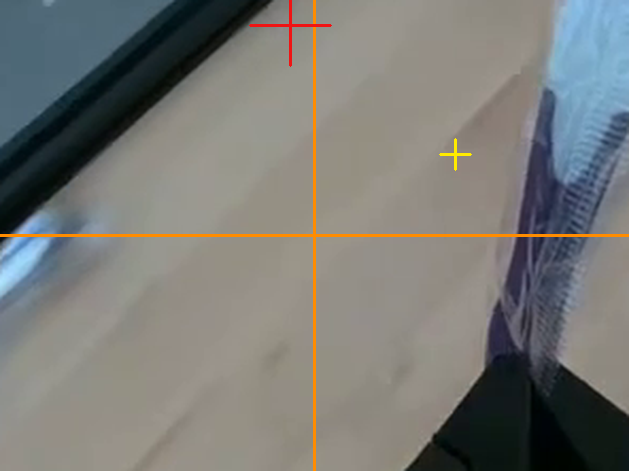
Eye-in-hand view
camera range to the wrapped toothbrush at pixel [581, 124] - 9.1 centimeters
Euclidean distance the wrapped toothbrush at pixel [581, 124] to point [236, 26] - 27.6 centimeters
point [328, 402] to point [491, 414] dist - 21.1 centimeters
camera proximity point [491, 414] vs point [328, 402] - point [491, 414]
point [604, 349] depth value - 26.6 centimeters
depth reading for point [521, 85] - 30.8 centimeters
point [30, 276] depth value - 31.6 centimeters
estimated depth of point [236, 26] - 34.4 centimeters
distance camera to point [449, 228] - 29.5 centimeters
